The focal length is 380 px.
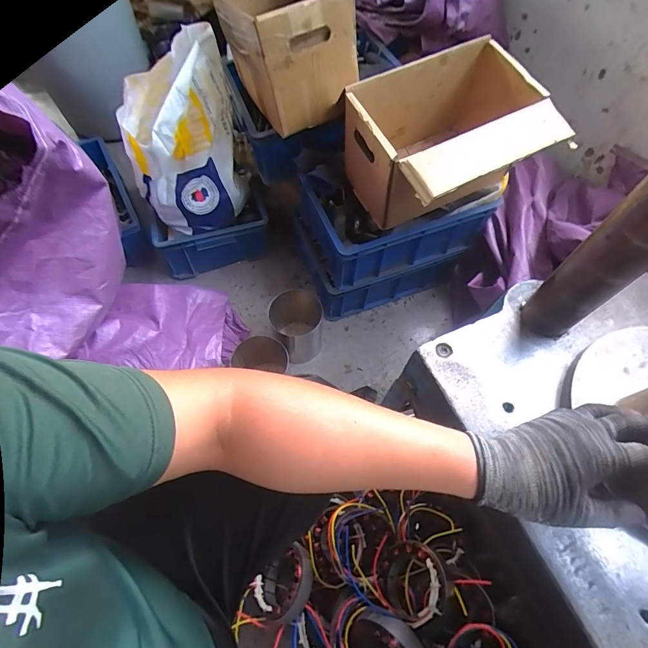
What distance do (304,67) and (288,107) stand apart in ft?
0.301

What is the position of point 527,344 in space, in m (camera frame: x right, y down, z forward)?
(0.272, 0.027, 0.502)

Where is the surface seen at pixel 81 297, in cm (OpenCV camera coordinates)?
(-40.1, -4.4, 62.1)

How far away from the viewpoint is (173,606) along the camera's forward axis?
0.342m

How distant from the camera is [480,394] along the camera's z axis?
1.535 ft

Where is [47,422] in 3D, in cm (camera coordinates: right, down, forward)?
(-17.0, 6.0, 23.1)

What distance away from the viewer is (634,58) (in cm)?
78.1

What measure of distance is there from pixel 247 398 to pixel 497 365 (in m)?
0.330

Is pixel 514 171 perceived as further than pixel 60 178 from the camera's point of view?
Yes

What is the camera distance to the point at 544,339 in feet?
1.654

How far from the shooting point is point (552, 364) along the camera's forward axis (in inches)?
19.31

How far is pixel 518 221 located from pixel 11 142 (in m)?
0.943

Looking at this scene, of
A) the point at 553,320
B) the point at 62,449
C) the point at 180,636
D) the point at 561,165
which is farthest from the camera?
the point at 561,165

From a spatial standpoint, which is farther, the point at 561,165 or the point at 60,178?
the point at 561,165

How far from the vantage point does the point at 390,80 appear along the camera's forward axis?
0.681 meters

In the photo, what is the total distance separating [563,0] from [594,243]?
33.46 inches

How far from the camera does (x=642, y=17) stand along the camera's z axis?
29.38 inches

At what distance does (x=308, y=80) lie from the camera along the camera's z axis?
706 millimetres

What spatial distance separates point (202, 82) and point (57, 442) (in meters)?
0.768

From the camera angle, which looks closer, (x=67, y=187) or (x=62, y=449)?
(x=62, y=449)

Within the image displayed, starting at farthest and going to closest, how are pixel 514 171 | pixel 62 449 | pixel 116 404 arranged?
pixel 514 171 > pixel 116 404 > pixel 62 449

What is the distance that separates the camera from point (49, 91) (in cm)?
118.0

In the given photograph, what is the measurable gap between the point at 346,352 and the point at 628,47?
0.885 meters
